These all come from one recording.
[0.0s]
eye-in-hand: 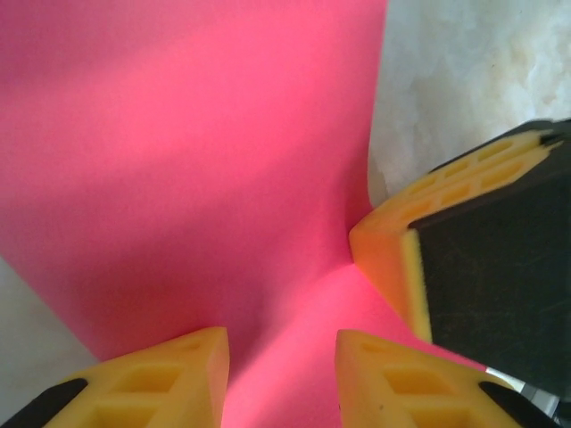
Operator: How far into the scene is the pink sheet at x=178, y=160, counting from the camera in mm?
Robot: Approximately 88 mm.
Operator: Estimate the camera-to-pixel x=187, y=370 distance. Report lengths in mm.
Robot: 68 mm or so.
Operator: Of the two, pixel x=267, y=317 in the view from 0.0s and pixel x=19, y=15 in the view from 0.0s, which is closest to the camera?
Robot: The nearer one is pixel x=19, y=15 in the view from 0.0s.
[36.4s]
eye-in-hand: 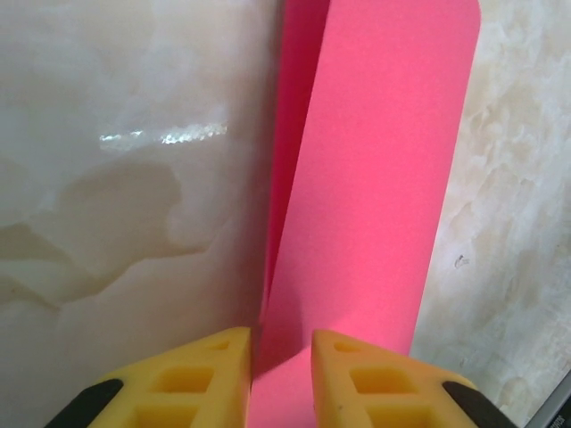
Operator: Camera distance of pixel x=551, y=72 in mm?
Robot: Its depth is about 186 mm.
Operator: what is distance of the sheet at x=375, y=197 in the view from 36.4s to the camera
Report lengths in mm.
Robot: Its depth is about 125 mm.
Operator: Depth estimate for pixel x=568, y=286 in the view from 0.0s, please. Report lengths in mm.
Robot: 66 mm or so.
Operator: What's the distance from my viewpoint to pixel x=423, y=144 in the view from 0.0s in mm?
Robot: Looks like 148 mm.
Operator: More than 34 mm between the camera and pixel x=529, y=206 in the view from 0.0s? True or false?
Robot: True
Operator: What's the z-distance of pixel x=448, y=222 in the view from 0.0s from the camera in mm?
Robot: The depth is 73 mm.
